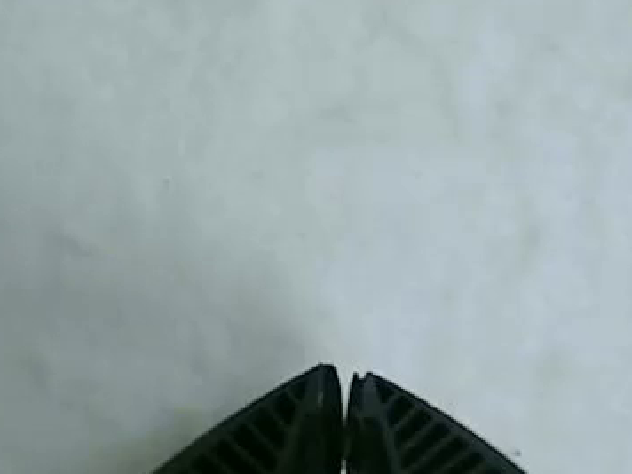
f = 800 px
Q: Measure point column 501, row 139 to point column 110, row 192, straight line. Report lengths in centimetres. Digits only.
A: 7.5
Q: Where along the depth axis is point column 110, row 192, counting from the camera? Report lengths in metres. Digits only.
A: 0.147
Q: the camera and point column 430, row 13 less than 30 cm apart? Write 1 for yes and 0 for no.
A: 1
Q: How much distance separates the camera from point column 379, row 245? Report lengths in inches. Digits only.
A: 6.1
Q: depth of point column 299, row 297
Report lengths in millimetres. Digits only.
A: 152
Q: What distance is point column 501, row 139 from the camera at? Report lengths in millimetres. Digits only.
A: 159
